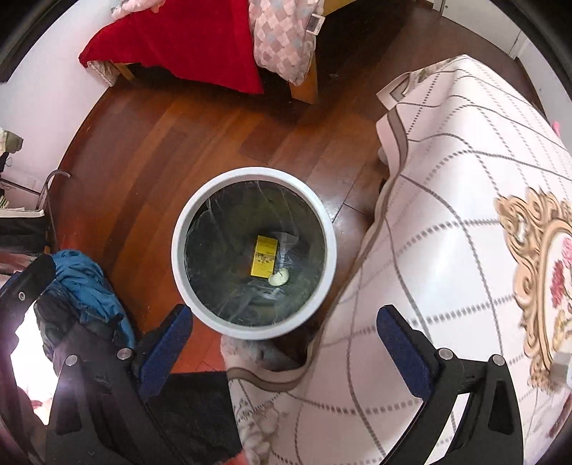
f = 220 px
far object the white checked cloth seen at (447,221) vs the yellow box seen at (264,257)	the yellow box
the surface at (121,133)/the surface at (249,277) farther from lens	the surface at (121,133)
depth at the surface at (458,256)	4 in
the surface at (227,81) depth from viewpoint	22 in
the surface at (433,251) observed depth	4 in
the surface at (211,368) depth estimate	22 in
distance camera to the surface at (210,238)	15 in
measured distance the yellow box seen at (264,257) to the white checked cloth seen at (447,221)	18 in
